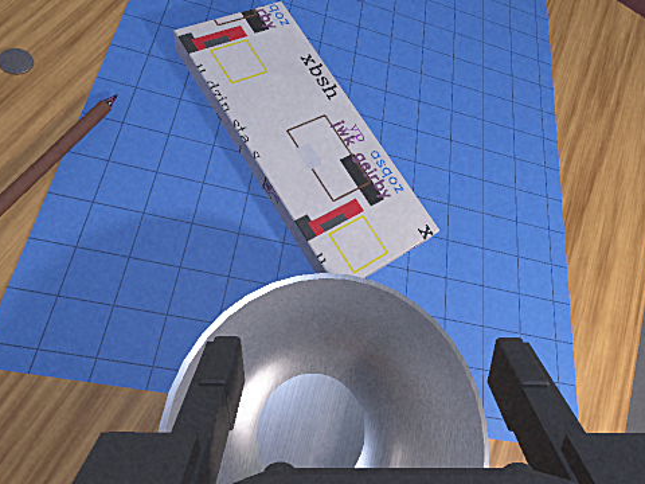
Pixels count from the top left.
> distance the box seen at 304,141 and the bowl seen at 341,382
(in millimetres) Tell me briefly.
It comes to 174 mm.
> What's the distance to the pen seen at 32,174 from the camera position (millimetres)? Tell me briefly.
About 287 mm from the camera.
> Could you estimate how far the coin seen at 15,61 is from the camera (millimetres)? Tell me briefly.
It's 319 mm away.
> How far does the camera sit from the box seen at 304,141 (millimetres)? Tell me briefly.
That's 328 mm.
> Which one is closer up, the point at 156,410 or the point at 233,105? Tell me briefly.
The point at 156,410 is the nearer one.
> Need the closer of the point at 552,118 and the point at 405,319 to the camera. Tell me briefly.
I'd say the point at 405,319.
